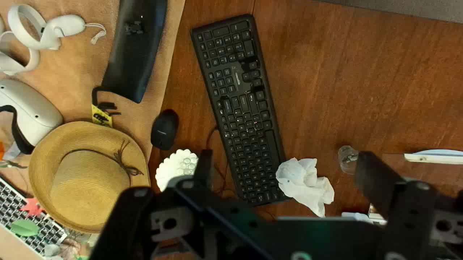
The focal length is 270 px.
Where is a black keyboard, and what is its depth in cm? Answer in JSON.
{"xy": [225, 39], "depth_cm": 55.4}
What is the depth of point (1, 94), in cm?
62.0
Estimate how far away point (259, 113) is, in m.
0.594
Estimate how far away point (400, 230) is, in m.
0.081
